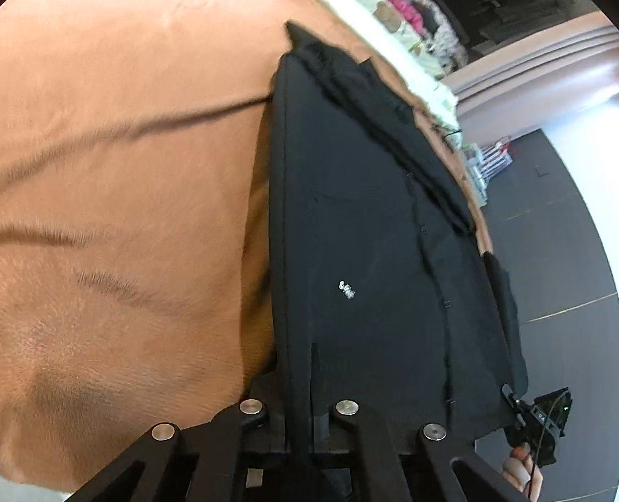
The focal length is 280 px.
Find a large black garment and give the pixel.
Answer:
(363,234)

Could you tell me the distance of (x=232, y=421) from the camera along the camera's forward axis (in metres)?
0.068

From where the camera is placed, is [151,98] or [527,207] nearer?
[151,98]

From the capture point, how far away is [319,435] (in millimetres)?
68

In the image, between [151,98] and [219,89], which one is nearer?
[151,98]

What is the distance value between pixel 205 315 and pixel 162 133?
4.03 inches

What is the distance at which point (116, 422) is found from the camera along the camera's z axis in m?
0.074

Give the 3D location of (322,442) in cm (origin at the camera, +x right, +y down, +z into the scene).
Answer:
(0.4, 5.3, 6.5)

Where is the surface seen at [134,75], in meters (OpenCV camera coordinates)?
(-0.107, -0.114, 0.127)

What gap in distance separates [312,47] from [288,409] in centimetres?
43.1

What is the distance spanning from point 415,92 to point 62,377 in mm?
1131

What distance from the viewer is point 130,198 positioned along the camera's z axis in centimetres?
11.0

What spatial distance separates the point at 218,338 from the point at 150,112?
13.2 centimetres

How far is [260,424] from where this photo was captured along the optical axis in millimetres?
73

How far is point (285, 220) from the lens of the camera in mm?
138

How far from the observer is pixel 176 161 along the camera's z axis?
0.134 meters

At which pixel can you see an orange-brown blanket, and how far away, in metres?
[87,165], 0.096 metres

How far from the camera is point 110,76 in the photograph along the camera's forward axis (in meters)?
0.115

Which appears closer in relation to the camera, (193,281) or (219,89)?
(193,281)
